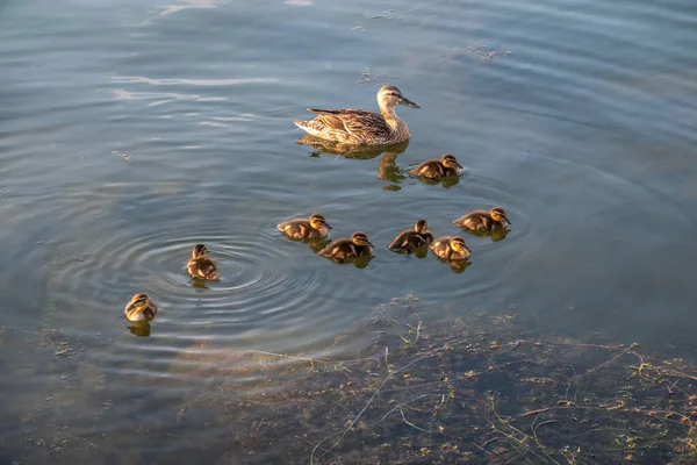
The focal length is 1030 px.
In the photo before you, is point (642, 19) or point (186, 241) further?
point (642, 19)

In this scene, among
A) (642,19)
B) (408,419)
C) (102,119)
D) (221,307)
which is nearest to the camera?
(408,419)

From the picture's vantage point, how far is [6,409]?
21.4 feet

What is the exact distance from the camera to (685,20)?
13117mm

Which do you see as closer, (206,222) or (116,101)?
(206,222)

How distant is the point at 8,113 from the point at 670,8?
839cm

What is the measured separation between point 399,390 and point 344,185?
3.49m

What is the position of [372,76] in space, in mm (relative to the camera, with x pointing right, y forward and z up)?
(282, 12164, 1852)

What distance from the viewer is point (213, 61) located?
12.4 meters

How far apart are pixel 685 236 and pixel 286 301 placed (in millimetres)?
3540

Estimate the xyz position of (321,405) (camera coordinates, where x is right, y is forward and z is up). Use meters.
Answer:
(-0.17, 6.55, -1.10)

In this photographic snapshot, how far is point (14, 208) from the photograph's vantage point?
29.7ft

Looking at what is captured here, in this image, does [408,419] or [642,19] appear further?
[642,19]

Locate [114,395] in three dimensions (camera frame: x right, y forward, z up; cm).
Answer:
(-152, 665, -106)

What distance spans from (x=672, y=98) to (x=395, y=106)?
3.06m

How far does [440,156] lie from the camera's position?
10.5 metres

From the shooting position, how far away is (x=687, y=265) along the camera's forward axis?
832 centimetres

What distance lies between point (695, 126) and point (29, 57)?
7720 mm

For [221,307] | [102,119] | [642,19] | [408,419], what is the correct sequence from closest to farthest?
1. [408,419]
2. [221,307]
3. [102,119]
4. [642,19]

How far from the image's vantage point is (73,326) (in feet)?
24.3

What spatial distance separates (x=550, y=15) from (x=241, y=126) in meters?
4.91

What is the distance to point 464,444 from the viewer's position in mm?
6230

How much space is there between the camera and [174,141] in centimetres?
1048
